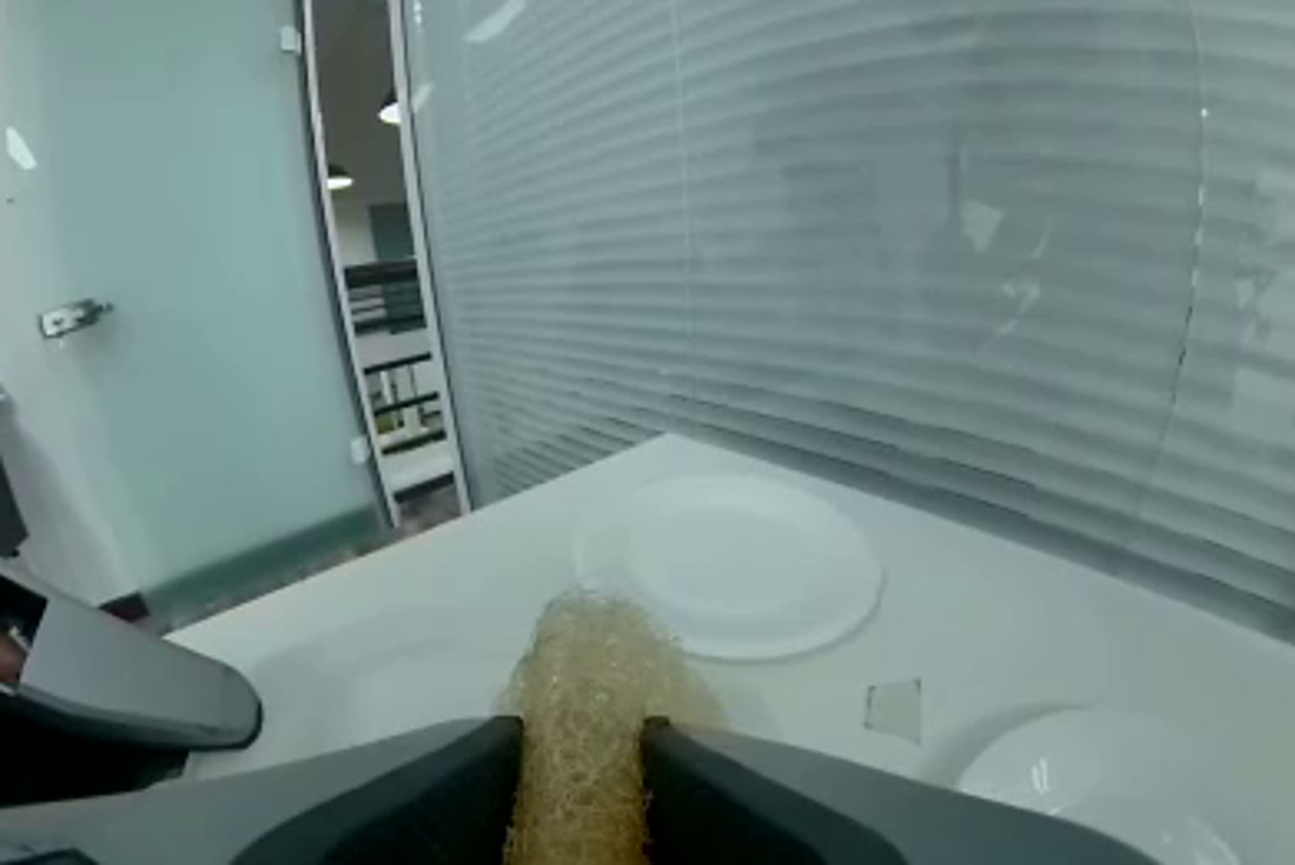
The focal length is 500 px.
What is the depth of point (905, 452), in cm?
33.5
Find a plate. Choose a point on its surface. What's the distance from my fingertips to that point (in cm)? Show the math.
Where the fingertips would meet: pixel (560, 699), depth: about 10.7 cm
Plate: pixel (746, 568), depth: about 24.6 cm
Forward = object depth - fingertip depth = 24.6 - 10.7 = 13.9 cm
Right of the fingertips: about 8.7 cm
Down from the fingertips: about 0.0 cm
Total distance = sqrt(forward^2 + right^2 + down^2) = sqrt(13.9^2 + 8.7^2 + 0.0^2) = 16.4 cm
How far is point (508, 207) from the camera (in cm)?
59.9
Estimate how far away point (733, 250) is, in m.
0.390
